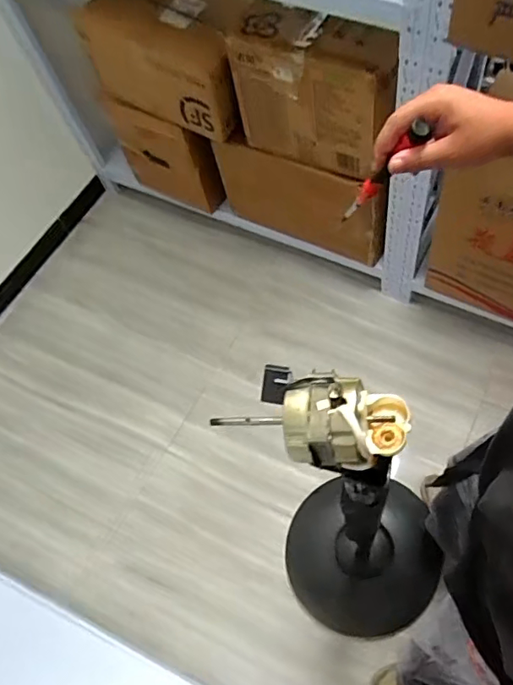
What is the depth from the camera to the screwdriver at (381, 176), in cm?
51.7
